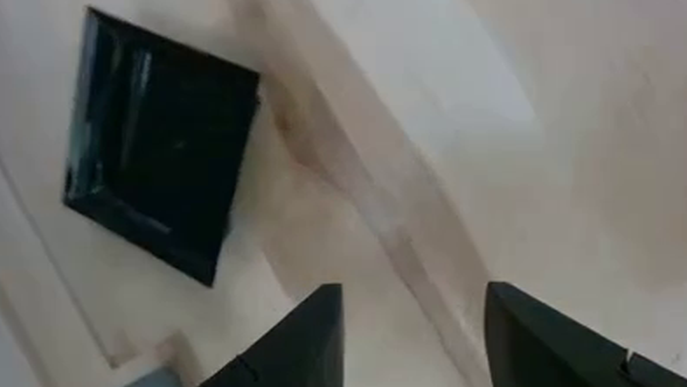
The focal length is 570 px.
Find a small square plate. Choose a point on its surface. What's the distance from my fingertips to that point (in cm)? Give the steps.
Where the fingertips would meet: pixel (430, 314), depth ~ 10.9 cm
Small square plate: pixel (159, 142), depth ~ 17.6 cm
Ahead = object depth - fingertip depth = 17.6 - 10.9 = 6.7 cm
Right of the fingertips ~ -7.7 cm
Down from the fingertips ~ -4.2 cm
Total distance = sqrt(ahead**2 + right**2 + down**2) = sqrt(6.7**2 + (-7.7)**2 + (-4.2)**2) = 11.0 cm
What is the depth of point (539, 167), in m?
0.134
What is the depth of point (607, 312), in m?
0.133
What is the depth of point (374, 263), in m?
0.157
